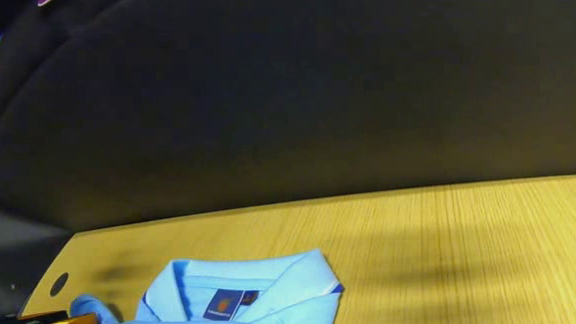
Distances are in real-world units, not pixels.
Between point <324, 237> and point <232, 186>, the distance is 11.5 centimeters.
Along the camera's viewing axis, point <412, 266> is 19.0 centimeters out.
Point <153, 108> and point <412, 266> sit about 25.7 centimeters from each other.
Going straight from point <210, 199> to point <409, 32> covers 26.4 centimeters.
